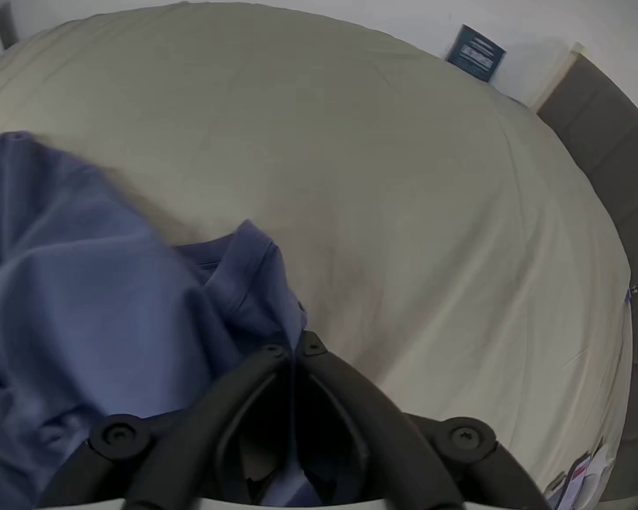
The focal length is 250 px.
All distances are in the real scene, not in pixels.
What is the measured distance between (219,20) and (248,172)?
32.6 cm

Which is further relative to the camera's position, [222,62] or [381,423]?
[222,62]

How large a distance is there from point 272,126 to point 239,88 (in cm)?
6.2

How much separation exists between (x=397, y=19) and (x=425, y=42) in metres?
0.11

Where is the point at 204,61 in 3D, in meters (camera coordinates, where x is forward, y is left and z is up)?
(0.200, 0.123, 0.212)

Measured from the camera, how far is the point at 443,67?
0.32 m

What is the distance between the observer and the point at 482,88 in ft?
1.10

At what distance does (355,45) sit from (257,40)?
0.14 meters

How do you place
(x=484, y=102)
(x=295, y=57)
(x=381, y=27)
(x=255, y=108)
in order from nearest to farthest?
(x=255, y=108)
(x=295, y=57)
(x=484, y=102)
(x=381, y=27)

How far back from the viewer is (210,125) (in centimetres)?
17.2

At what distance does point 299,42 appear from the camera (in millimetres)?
246

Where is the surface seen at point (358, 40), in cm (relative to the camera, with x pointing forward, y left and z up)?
(28.7, -7.0, 32.6)

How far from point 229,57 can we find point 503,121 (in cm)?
40.6

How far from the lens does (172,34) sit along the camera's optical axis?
0.710ft

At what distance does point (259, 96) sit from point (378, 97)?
0.13m

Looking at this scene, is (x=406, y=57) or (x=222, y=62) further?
(x=406, y=57)

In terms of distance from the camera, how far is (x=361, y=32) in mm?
310

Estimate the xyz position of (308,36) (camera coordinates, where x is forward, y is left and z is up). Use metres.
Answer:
(0.260, 0.008, 0.305)

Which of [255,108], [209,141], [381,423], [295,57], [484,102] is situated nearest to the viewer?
[381,423]

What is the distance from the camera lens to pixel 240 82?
0.20 m

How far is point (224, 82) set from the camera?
19.1 cm

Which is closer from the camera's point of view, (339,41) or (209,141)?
(209,141)

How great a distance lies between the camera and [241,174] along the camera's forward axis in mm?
165
